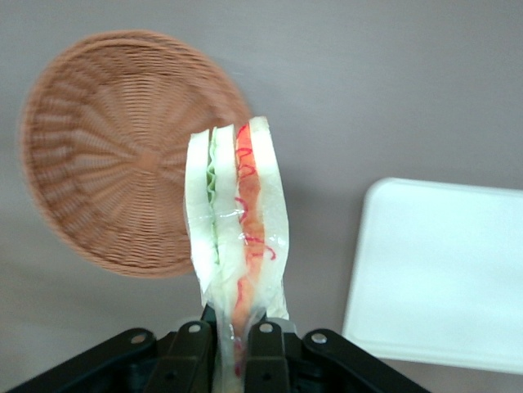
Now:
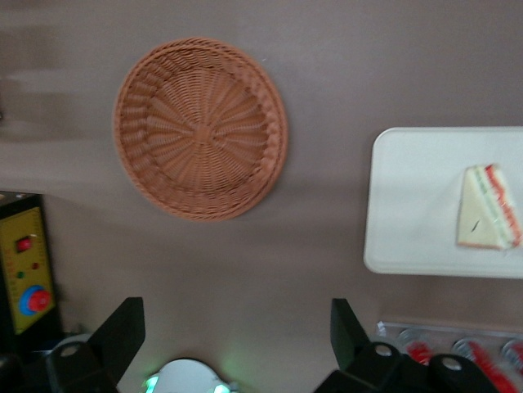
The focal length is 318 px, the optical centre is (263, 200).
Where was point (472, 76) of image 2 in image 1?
[491, 125]
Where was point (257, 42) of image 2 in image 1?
[230, 49]
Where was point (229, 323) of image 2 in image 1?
out of view
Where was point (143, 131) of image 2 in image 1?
[67, 148]
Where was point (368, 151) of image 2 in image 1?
[359, 202]
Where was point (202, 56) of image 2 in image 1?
[154, 57]
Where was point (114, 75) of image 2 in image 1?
[34, 69]
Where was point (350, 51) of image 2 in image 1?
[348, 77]
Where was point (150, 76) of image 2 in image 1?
[81, 76]
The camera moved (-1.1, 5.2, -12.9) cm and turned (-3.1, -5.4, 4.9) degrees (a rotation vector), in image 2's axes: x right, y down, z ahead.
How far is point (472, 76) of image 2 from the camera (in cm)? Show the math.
Same point in image 1: (491, 125)
Lens distortion: small
Corrected for the turn = (491, 125) rotated by (3.1, 5.4, -4.9) degrees = (535, 77)
Parallax in x = 535 - 472 = 63 px
Pixels from centre = 535 - 263 = 272 px
Depth = (focal length · move right - pixels from centre · move ahead) / parallax = (318 · (-1.1) - 272 · (-12.9)) / 63 = (-349.8 - (-3508.8)) / 63 = 3159 / 63 = 50.1 cm
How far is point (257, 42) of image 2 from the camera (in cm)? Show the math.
Same point in image 1: (230, 49)
Lens distortion: small
Corrected for the turn = (230, 49) rotated by (3.1, 5.4, -4.9) degrees = (246, 31)
Parallax in x = 246 - 257 = -11 px
Pixels from centre = 246 - 263 = -17 px
Depth = (focal length · move right - pixels from centre · move ahead) / parallax = (318 · (-1.1) - (-17) · (-12.9)) / (-11) = (-349.8 - 219.3) / (-11) = -569.1 / (-11) = 51.7 cm
